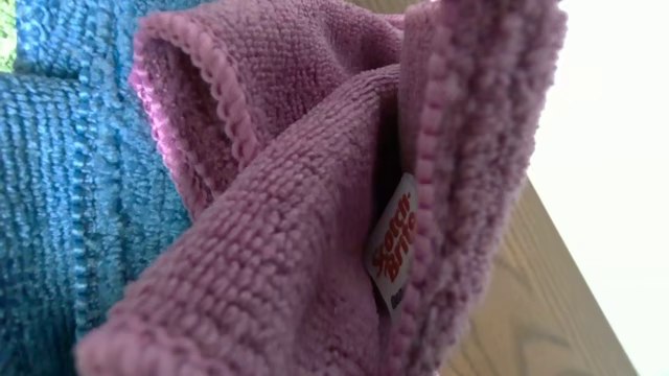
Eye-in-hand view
The surface at 581,354 sits 35 centimeters from the camera.
The surface at 595,101 is at a depth of 25 centimeters.
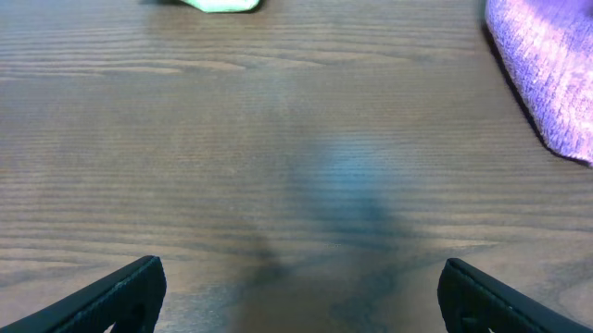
The surface at 395,163 sits 23 centimeters from the camera.
The surface at 90,100 is at a depth of 27 centimeters.
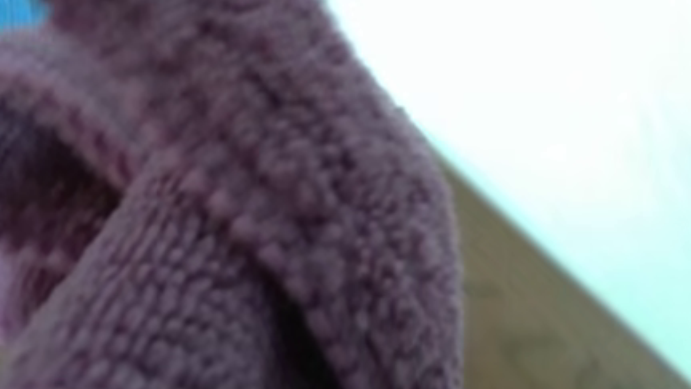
The surface at 192,95 sits 7 centimeters from the camera.
The surface at 571,135 is at a depth of 43 centimeters.
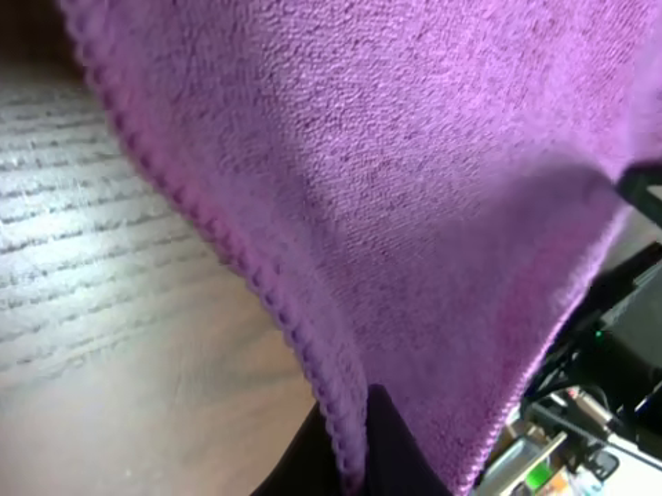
The surface at 399,127 sits 14 centimeters from the camera.
The surface at 39,313 is at a depth of 11 centimeters.
